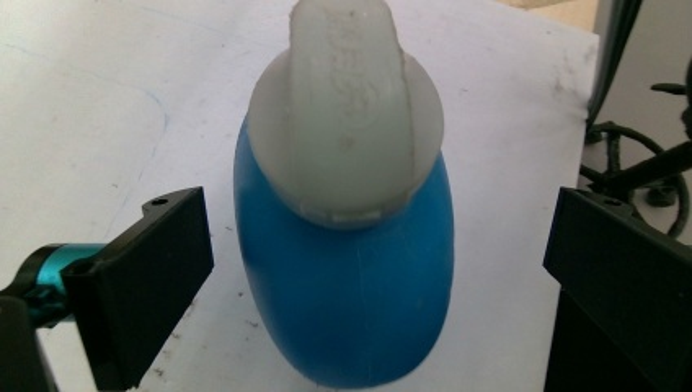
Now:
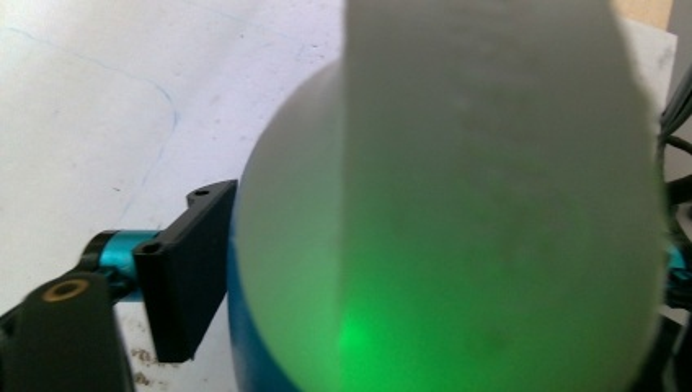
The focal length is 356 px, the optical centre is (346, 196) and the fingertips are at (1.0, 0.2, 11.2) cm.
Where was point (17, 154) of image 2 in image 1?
[19, 158]
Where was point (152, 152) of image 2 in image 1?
[146, 151]
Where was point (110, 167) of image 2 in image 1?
[107, 166]
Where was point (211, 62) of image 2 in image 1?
[196, 70]
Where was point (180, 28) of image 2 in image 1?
[166, 40]
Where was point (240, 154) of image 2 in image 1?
[226, 149]
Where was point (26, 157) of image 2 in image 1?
[28, 160]
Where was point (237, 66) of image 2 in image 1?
[220, 72]
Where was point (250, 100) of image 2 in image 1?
[233, 102]
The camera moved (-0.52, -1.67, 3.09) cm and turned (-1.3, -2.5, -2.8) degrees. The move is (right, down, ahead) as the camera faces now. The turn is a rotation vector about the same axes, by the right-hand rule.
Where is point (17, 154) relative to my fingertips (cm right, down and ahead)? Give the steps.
Same point in image 1: (19, 158)
Lens distortion: small
With the camera's turn undone = (19, 158) rotated by (1.3, 2.5, 2.8) degrees = (48, 136)
Parallax in x = 48 - 17 = 31 px
Pixels from centre = 48 - 346 = -298 px
Depth = (focal length · move right - pixels from centre · move ahead) / parallax = (356 · (-0.52) - (-298) · 3.09) / 31 = (-185.12 - (-920.82)) / 31 = 735.7 / 31 = 23.7 cm
Right of the camera ≈ -22.2 cm
Down from the camera ≈ -2.8 cm
Offset = (right, down, depth) - fingertips = (-22.2, -2.8, 23.7) - (1.0, 0.2, 11.2) = (-23.2, -3.0, 12.5) cm
Would the fingertips close on that exact spot? no
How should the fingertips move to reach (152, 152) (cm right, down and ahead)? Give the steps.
Same point in image 1: (146, 151)
Lens distortion: small
With the camera's turn undone = (146, 151) rotated by (1.3, 2.5, 2.8) degrees = (168, 135)
Parallax in y = 135 - 152 = -17 px
Pixels from centre = 135 - 196 = -61 px
Depth = (focal length · move down - pixels from centre · move ahead) / parallax = (356 · (-1.67) - (-61) · 3.09) / (-17) = (-594.52 - (-188.49)) / (-17) = -406.03 / (-17) = 23.9 cm
Right of the camera = (x - centre x) · depth / focal length = (152 - 346) · 23.9 / 356 = -13.0 cm
Down from the camera = (y - centre y) · depth / focal length = (152 - 196) · 23.9 / 356 = -3.0 cm
Offset = (right, down, depth) - fingertips = (-13.0, -3.0, 23.9) - (1.0, 0.2, 11.2) = (-14.0, -3.2, 12.7) cm
Would the fingertips close on that exact spot? no
